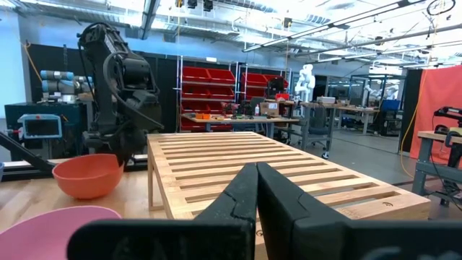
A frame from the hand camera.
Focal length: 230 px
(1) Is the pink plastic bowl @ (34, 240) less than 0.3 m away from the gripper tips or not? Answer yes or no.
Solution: No
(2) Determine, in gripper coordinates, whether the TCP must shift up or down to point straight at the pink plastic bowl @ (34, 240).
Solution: Down
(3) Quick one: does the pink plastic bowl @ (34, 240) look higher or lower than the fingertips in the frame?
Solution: Lower
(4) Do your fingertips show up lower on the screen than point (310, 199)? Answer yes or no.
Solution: No
